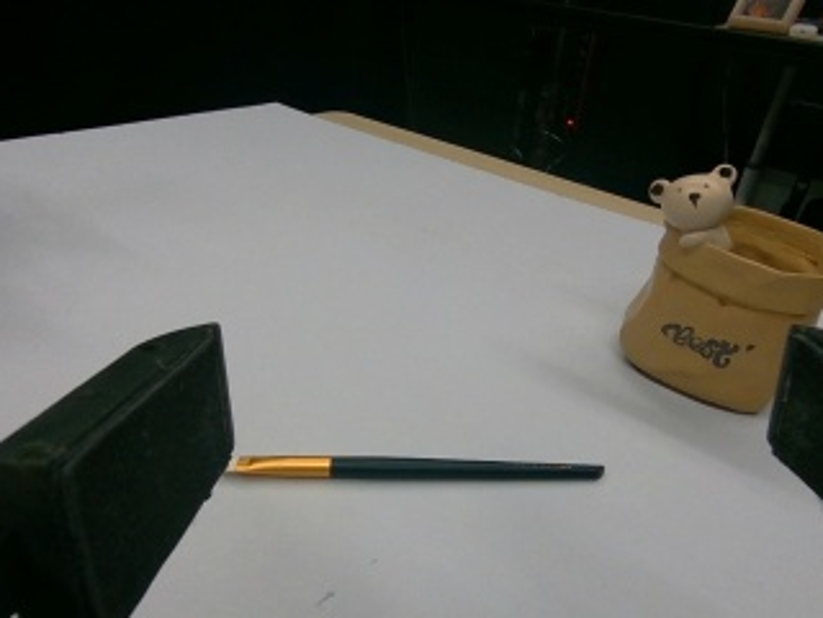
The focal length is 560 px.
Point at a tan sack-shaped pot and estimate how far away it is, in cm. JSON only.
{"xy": [739, 315], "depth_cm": 23.8}
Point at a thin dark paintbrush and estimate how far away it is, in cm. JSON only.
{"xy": [423, 464], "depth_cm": 21.8}
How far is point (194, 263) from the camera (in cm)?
34.5
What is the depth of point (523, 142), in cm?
189.5
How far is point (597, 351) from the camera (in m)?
0.300
